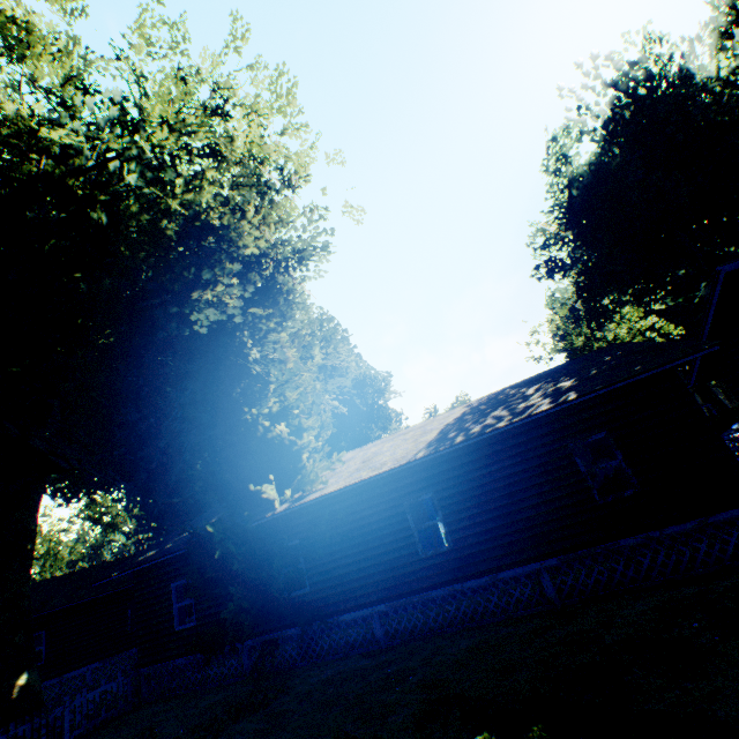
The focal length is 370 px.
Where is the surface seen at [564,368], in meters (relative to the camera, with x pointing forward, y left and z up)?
(13.85, -7.29, 0.02)

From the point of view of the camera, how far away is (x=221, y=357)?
12500 millimetres

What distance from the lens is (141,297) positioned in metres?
11.2

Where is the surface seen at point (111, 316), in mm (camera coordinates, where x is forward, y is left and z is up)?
(10539, 7361, 1499)

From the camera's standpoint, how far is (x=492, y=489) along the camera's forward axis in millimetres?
10500

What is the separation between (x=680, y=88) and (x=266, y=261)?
2101 cm

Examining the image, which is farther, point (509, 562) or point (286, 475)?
point (286, 475)

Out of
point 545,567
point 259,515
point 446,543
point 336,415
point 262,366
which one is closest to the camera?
point 545,567

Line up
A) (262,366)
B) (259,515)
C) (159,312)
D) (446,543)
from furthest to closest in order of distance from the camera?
1. (446,543)
2. (262,366)
3. (259,515)
4. (159,312)

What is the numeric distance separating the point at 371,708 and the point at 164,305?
453 inches

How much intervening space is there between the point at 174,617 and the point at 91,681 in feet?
44.9

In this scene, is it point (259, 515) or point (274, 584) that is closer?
point (274, 584)

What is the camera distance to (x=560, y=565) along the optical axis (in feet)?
31.2

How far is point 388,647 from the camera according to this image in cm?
1060

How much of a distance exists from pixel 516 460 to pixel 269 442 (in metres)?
8.56

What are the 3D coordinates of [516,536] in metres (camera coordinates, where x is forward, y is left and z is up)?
(9.98, -3.98, -4.51)

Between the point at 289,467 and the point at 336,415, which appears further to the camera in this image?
the point at 336,415

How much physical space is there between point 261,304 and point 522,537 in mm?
12808

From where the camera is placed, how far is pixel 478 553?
10242mm

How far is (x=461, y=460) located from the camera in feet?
36.2

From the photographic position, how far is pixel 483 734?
534 centimetres

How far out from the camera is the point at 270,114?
1752cm

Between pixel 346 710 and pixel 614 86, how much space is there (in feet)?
107
